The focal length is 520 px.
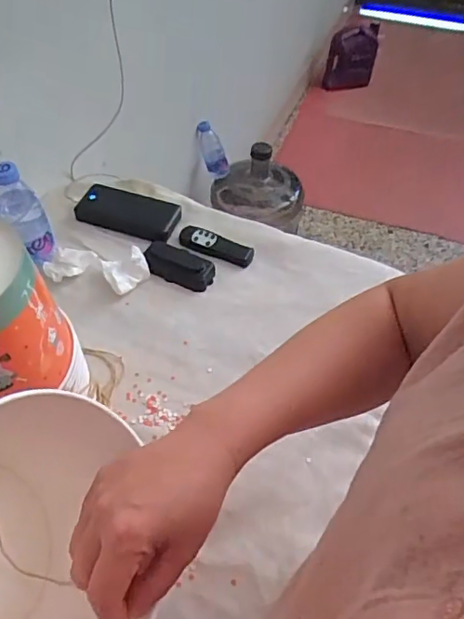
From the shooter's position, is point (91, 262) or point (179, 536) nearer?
point (179, 536)

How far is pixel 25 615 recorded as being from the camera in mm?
389

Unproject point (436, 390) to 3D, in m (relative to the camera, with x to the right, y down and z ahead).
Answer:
(0.109, 0.043, 0.291)

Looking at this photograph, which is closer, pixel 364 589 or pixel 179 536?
pixel 364 589

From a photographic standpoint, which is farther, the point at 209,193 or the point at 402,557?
the point at 209,193

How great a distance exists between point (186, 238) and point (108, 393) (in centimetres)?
27.0

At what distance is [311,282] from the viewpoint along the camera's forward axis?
0.746 meters

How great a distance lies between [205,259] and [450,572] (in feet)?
1.839

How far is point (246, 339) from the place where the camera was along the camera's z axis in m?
0.678

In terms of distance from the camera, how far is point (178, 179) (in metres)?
1.478

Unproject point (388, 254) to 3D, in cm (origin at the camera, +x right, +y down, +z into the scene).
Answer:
(56.3, -20.4, 193.6)

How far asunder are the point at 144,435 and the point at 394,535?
362 millimetres

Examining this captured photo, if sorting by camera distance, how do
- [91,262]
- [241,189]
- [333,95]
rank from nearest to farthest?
[91,262], [241,189], [333,95]

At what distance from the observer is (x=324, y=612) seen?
0.317 m

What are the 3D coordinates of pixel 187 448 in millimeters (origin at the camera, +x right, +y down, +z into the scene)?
(-29, 86, 329)

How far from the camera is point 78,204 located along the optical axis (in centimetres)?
80.0

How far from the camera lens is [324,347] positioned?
39.0 centimetres

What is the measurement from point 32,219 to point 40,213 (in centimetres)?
1.4

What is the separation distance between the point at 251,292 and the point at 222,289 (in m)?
0.040

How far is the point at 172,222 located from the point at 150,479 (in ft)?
1.743

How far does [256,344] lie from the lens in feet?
2.213

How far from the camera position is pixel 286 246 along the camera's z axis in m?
0.781

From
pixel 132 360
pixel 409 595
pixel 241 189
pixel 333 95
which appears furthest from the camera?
pixel 333 95
